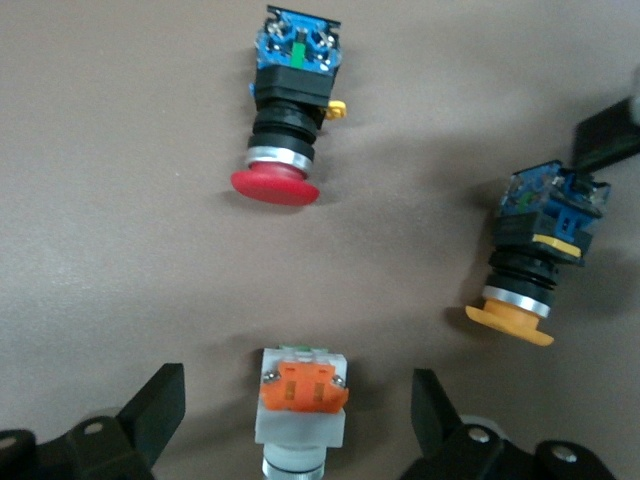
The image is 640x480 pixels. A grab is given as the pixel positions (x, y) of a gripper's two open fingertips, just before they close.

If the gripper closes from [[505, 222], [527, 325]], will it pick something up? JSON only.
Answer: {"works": false, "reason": "too_narrow"}

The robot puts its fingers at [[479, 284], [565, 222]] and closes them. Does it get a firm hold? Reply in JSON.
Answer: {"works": false, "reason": "too_narrow"}

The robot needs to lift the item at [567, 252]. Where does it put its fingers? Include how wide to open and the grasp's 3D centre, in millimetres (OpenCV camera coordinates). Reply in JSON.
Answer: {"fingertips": [[474, 231], [570, 273]], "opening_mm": 56, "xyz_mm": [99, 4, 191]}

